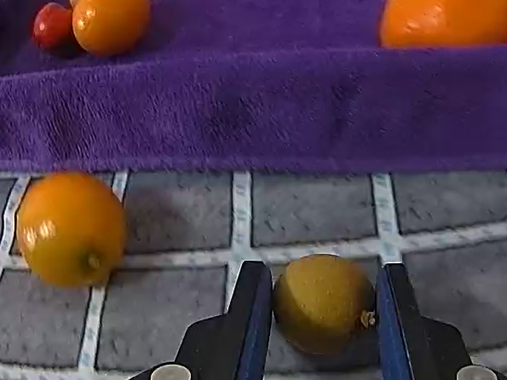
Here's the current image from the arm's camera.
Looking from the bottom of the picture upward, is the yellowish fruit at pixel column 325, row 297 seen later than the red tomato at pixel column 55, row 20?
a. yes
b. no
b.
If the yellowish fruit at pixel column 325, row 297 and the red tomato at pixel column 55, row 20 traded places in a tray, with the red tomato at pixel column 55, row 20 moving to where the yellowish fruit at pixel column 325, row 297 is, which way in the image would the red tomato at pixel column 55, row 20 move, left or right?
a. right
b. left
a.
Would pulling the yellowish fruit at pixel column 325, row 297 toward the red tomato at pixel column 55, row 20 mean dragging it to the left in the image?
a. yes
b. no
a.
